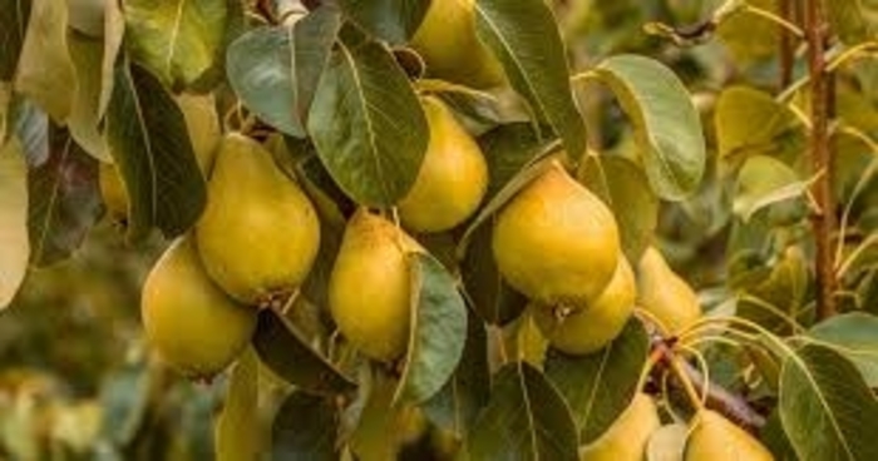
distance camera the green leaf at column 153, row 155 1.49 meters.
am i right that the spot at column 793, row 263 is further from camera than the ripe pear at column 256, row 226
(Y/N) Y.
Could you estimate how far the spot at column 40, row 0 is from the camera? 1.46 meters.
